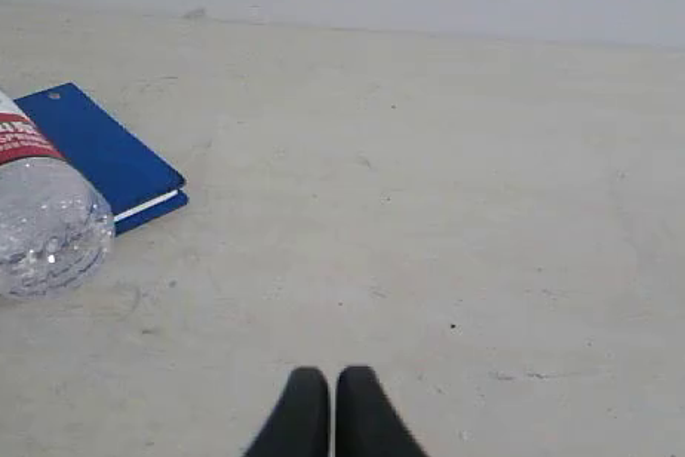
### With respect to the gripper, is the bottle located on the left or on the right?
left

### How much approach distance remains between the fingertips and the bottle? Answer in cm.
approximately 20.9 cm

